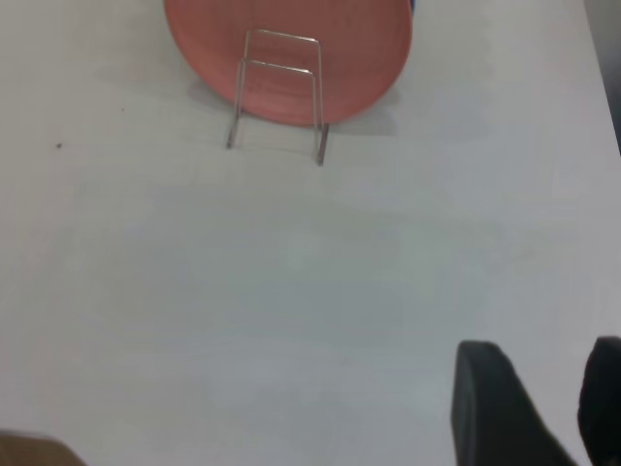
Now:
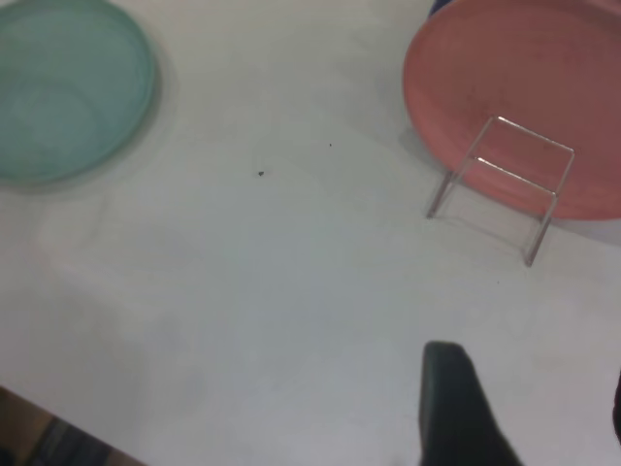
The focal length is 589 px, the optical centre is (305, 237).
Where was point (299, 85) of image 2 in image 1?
[81, 68]
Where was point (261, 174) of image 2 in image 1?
[60, 146]
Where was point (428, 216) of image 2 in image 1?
[227, 146]
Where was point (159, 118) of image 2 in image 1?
out of view
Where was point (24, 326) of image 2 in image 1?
out of view
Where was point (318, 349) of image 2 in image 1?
[155, 277]
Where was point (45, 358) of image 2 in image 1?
out of view
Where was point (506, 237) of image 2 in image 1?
[296, 149]
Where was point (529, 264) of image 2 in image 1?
[320, 164]
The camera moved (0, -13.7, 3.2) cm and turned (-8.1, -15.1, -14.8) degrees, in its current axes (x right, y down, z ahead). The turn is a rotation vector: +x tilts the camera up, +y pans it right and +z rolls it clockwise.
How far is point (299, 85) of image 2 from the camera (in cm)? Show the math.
Same point in image 1: (81, 68)
Lens distortion: small
Without the rotation = (81, 68) rotated by (8.1, 15.1, 14.8) degrees = (297, -47)
Disparity in y = -47 - 85 = -132 px
Pixels from centre = -47 - 237 = -284 px
Depth = (focal length * move down - pixels from centre * move ahead) / disparity = (589 * (-13.7) - (-284) * 3.2) / (-132) = (-8069.3 - (-908.8)) / (-132) = -7160.5 / (-132) = 54.2 cm
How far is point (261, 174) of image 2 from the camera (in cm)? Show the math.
Same point in image 1: (60, 146)
Lens distortion: small
Without the rotation = (60, 146) rotated by (8.1, 15.1, 14.8) degrees = (261, 28)
Disparity in y = 28 - 174 = -146 px
Pixels from centre = 28 - 237 = -209 px
Depth = (focal length * move down - pixels from centre * move ahead) / disparity = (589 * (-13.7) - (-209) * 3.2) / (-146) = (-8069.3 - (-668.8)) / (-146) = -7400.5 / (-146) = 50.7 cm
